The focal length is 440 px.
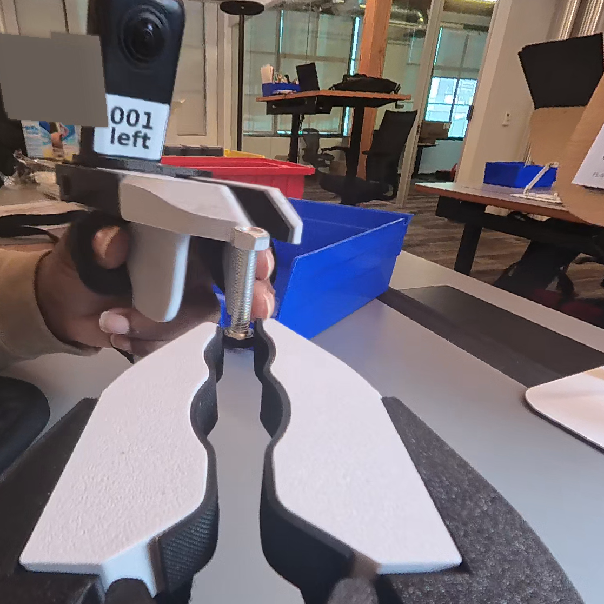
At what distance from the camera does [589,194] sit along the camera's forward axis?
37.2cm

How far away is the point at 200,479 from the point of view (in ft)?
0.232

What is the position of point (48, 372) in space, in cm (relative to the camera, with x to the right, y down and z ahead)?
(-22.3, 6.4, 34.6)

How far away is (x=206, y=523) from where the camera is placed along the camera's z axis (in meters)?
0.065

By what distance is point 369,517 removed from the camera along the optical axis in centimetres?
6.8

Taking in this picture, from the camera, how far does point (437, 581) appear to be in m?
0.060

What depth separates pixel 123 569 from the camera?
5.6 centimetres

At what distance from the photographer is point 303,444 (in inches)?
3.21

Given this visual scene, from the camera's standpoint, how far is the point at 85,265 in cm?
18.8

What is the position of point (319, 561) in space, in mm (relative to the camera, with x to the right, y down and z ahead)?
(2, 41, 64)

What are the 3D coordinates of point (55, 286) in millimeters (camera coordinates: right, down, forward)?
(-155, -7, 254)

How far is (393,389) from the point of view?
38.3 centimetres
